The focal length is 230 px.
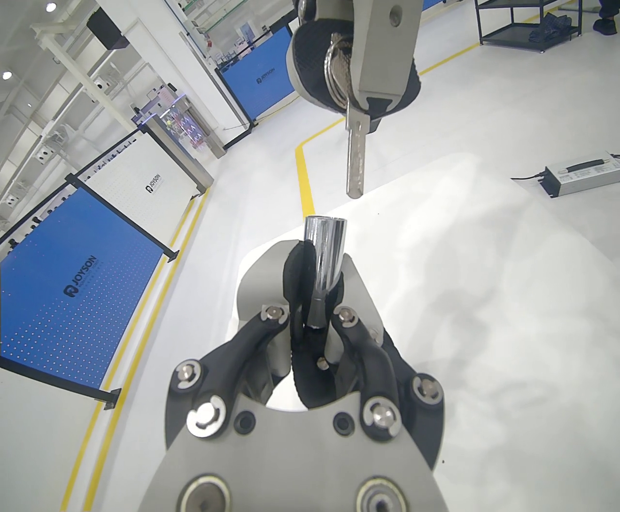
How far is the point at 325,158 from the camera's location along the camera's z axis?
2.240m

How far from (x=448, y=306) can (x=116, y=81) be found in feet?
20.263

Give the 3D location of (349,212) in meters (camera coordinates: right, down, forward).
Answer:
(0.125, -0.113, 0.545)

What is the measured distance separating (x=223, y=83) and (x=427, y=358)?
5433 mm

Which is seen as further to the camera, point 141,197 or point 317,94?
point 141,197

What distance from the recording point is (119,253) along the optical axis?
2.124 metres

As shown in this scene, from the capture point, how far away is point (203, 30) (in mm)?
3914

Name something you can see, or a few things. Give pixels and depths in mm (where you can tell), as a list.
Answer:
- cable lock (325, 252)
- key (355, 154): 97 mm

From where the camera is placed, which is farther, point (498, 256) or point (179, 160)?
point (179, 160)

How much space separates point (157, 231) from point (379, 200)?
2.815 meters

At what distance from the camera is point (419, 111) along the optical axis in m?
1.904

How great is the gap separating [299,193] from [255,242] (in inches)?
23.35

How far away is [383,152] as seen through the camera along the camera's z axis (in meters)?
1.824

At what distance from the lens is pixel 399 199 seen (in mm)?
490

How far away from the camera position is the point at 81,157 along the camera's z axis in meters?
4.441

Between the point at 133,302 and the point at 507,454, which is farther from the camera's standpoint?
the point at 133,302

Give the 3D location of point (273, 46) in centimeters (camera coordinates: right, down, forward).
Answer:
(-41.1, -374.3, 387.9)

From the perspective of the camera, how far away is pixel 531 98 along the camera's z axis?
1312mm
